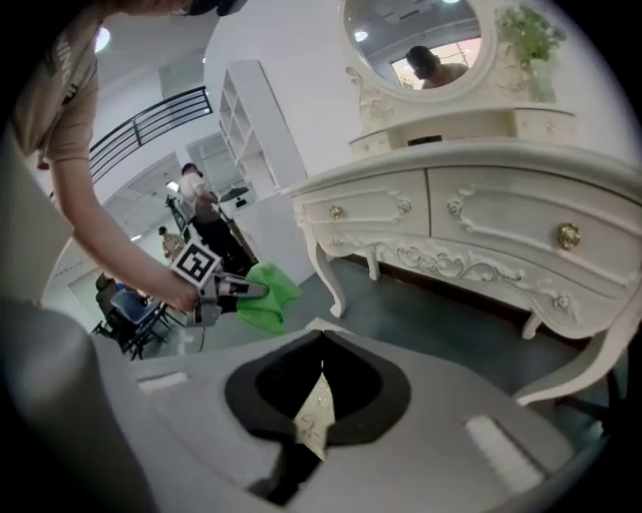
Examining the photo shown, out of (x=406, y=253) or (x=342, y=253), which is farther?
(x=342, y=253)

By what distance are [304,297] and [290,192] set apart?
896mm

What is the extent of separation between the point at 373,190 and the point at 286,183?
963mm

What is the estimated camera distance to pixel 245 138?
3.388ft

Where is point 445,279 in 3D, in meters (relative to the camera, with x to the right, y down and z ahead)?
(0.252, 0.047, 0.252)

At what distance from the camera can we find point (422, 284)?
0.813 meters

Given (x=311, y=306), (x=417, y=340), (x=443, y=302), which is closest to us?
(x=417, y=340)

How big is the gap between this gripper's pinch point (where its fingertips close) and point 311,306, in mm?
1033

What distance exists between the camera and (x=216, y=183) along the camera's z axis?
337.5 centimetres

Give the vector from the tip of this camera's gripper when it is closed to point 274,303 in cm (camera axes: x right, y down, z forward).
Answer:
(-10.3, 5.8, 22.9)

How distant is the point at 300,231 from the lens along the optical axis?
1.232 meters

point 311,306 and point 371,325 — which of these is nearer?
point 371,325

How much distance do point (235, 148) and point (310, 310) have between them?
1.805m

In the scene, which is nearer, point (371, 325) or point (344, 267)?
point (371, 325)

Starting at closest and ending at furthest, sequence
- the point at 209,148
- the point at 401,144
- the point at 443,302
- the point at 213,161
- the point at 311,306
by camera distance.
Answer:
the point at 401,144, the point at 443,302, the point at 311,306, the point at 209,148, the point at 213,161

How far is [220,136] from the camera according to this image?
2252mm

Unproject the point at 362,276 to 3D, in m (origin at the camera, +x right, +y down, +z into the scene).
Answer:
(0.322, 0.157, 1.145)

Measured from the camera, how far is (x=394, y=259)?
0.337 metres

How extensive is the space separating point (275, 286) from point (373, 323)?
0.684 metres

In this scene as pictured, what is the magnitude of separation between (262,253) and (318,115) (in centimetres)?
100.1

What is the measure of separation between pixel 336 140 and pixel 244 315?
0.910 m

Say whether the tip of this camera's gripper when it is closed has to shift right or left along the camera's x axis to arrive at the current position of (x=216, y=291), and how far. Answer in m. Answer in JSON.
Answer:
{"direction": "left", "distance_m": 0.183}

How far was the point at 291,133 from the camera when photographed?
961 millimetres

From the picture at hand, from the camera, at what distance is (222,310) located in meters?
0.271

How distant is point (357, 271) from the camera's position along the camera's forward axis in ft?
3.991

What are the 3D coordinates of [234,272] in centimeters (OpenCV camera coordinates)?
(-123.9, 23.0, 196.7)

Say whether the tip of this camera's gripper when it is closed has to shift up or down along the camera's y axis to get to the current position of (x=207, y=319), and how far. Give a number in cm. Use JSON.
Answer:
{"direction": "down", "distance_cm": 6.9}
